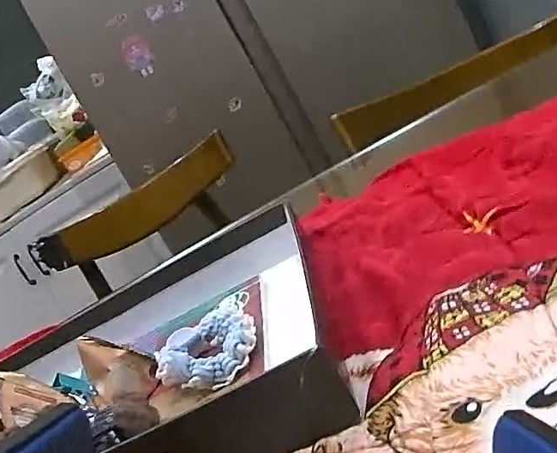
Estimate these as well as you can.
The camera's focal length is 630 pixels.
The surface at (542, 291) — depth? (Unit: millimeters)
278 millimeters.
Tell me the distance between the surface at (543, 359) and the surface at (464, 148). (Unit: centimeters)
23.2 centimeters.
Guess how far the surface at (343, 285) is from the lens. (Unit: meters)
0.386 meters.
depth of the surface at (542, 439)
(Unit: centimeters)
10.1 centimeters.
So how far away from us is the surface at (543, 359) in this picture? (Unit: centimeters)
23.9 centimeters.
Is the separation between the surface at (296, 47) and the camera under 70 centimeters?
No.
